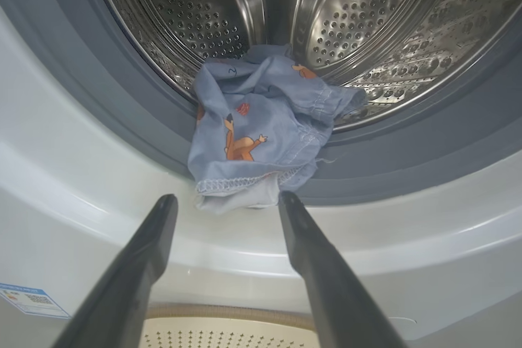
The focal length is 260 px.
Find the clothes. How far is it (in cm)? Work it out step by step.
Position in the image: (256, 128)
Opposite edges: (199, 100), (315, 169)
Size in the image = sqrt((315 - 199)**2 + (169 - 100)**2) = 135 px
Physical size ~ 9.7 cm
Depth = focal length * physical size / size in the image = 260 * 9.7 / 135 = 18.7 cm
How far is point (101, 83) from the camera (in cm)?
12.9
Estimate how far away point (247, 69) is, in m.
0.206
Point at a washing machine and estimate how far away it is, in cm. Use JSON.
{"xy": [31, 143], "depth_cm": 14.7}
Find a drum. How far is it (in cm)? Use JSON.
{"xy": [370, 24], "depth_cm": 40.6}
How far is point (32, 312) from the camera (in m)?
0.303
